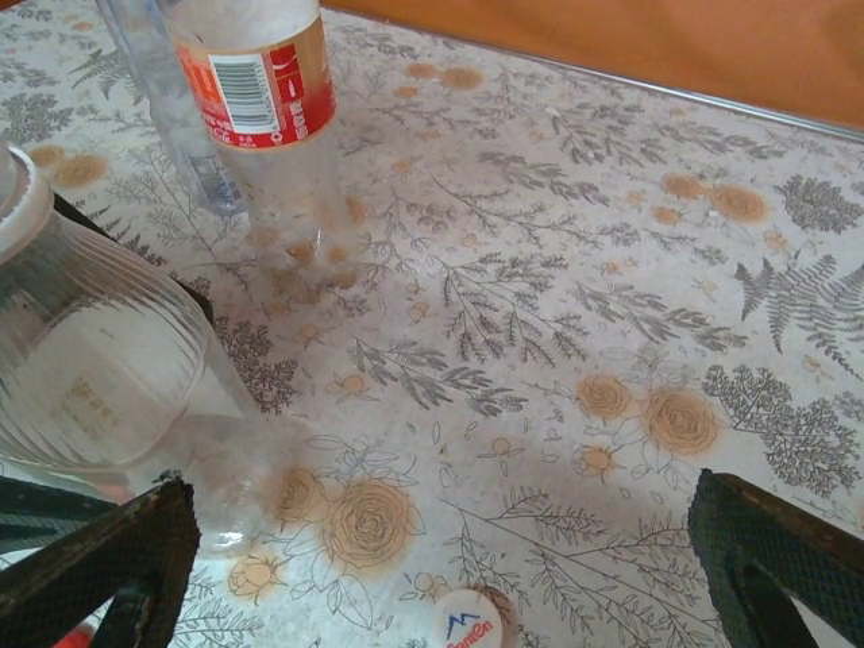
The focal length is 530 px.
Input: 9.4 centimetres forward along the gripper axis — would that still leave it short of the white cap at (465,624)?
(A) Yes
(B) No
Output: (B)
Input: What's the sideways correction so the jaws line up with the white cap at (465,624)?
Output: Right 1.1 centimetres
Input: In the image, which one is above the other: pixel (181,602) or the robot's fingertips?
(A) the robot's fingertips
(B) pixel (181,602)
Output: (A)
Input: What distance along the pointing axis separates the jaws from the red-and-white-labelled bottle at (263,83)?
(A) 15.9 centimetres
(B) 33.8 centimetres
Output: (A)
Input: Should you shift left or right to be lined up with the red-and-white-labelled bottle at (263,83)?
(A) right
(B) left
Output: (B)
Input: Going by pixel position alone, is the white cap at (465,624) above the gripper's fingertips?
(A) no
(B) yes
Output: (A)
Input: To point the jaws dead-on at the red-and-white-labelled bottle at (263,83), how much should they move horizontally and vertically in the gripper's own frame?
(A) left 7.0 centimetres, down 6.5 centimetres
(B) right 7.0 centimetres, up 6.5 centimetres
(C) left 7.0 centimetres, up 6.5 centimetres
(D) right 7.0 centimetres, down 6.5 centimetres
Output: (C)
